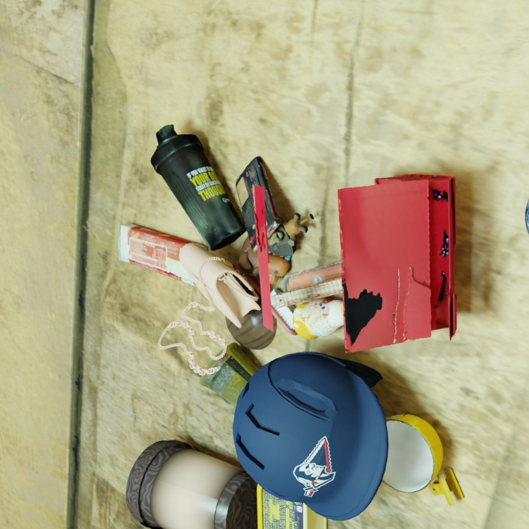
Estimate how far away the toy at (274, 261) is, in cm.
120.6
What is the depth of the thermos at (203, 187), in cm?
124.5
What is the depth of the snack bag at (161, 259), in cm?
137.1
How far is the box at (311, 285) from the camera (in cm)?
113.1
